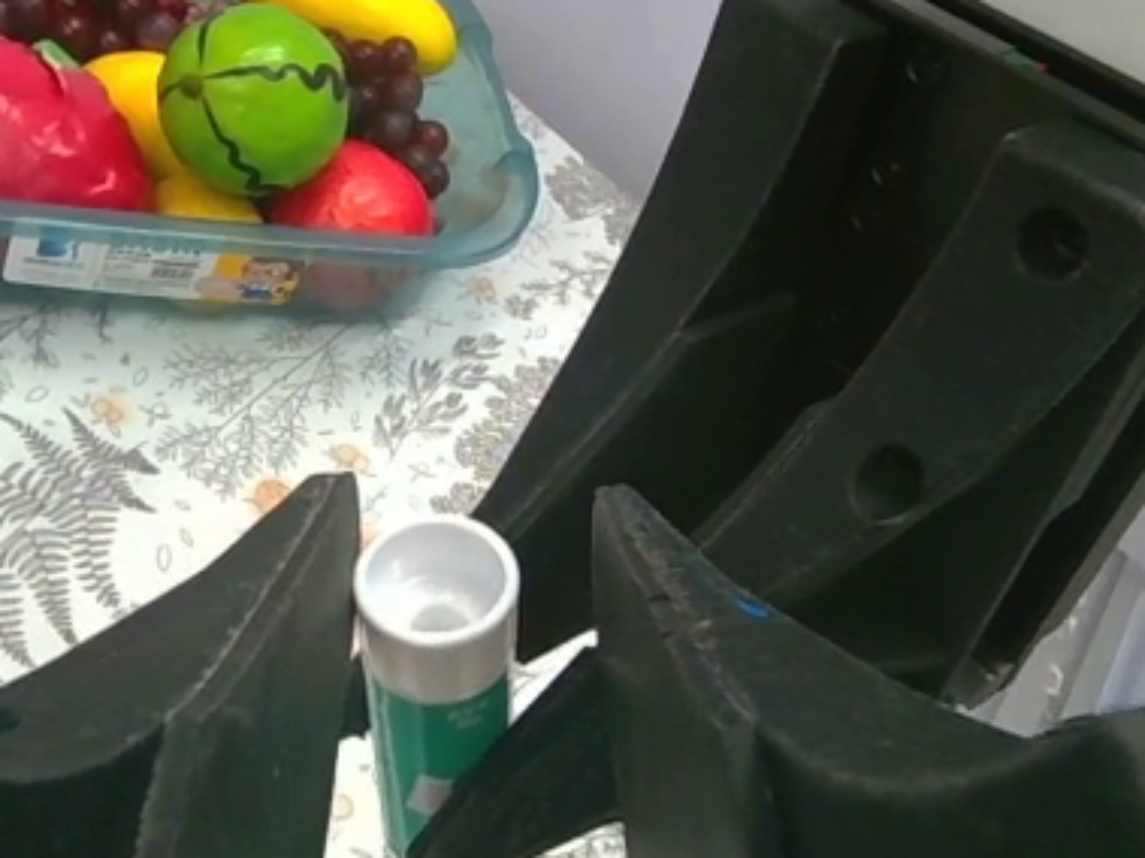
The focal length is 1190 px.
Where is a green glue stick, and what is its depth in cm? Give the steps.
Position in the image: (436, 587)
Edge pixels: (371, 692), (509, 677)
Size in pixels = √((509 - 371)² + (692 - 677)²) = 139 px
Physical size ≈ 1.7 cm
Depth = focal length · physical size / size in pixels = 1190 · 1.7 / 139 = 14.6 cm
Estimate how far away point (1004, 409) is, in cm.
13.3
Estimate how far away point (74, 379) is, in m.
0.513
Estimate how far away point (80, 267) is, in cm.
49.5
